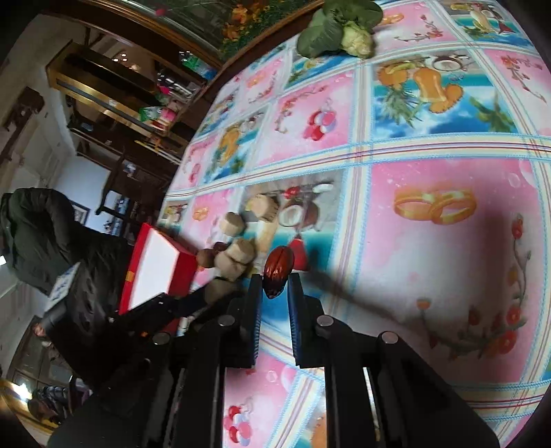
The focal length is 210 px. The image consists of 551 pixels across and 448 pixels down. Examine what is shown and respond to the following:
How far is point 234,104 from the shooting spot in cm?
39.9

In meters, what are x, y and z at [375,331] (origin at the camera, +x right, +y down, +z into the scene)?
(0.056, 0.057, 0.097)

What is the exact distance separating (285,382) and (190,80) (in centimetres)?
172.8

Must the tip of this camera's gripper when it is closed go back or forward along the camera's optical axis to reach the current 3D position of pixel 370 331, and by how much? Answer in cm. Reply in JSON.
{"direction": "back", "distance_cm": 3.0}

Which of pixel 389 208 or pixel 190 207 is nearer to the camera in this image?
pixel 389 208

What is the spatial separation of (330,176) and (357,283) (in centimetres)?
8.4

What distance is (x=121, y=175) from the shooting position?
1.017 meters

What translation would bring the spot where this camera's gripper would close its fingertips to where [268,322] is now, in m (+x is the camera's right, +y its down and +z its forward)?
(-0.005, 0.036, 0.021)

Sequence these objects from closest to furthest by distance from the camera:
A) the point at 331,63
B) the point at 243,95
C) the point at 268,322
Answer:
the point at 268,322
the point at 331,63
the point at 243,95

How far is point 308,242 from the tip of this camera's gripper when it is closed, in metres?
0.042

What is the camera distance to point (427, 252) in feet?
0.302

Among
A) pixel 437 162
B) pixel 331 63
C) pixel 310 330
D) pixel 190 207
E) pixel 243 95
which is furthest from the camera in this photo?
pixel 243 95

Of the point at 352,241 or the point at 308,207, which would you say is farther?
the point at 308,207

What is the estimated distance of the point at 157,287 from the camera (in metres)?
0.317

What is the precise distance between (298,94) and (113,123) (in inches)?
174.67

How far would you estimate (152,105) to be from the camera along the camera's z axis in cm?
158.6

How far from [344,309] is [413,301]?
4.2 cm

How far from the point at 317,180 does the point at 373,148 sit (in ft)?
0.171

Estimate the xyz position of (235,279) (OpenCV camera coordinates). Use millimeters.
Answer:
(-33, 45, 180)

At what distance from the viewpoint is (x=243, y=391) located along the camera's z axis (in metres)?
0.137

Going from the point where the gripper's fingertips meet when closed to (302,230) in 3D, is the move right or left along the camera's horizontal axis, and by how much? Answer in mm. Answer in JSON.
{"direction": "right", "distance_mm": 21}

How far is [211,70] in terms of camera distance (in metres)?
1.082

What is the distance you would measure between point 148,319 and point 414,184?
0.774ft

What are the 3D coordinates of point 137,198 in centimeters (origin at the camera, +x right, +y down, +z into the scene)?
(-82.1, -17.7, 109.3)

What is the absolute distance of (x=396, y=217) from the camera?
0.365 ft

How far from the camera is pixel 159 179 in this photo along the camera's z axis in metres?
3.414

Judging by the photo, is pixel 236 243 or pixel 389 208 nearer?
pixel 389 208
